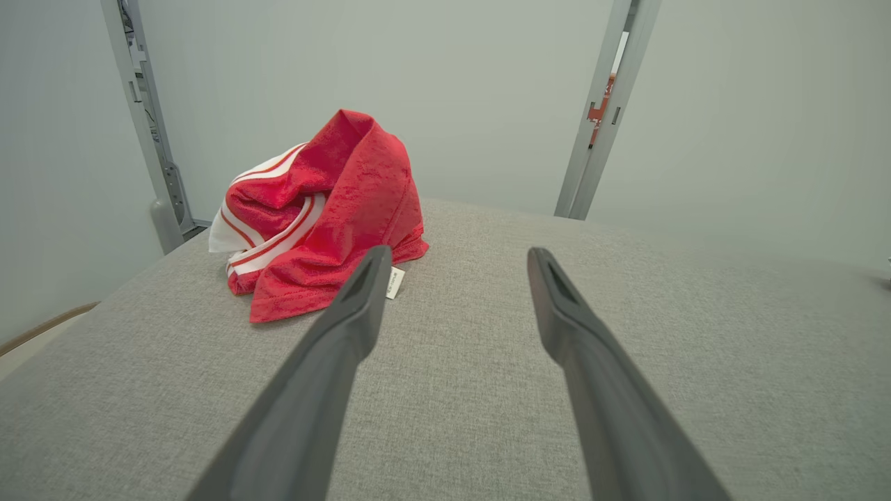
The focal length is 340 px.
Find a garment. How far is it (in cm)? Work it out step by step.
Position in the image: (289, 242)
Opposite edges: (226, 265), (409, 168)
Apparent span = √((409 - 226)² + (265 - 168)²) = 207 px
True span ≈ 16.6 cm
Distance from the camera = focal length × true span / apparent span = 340 × 16.6 / 207 = 27.3 cm
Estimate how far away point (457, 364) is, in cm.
24.1
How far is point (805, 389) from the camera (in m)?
0.247
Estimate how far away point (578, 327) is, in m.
0.075
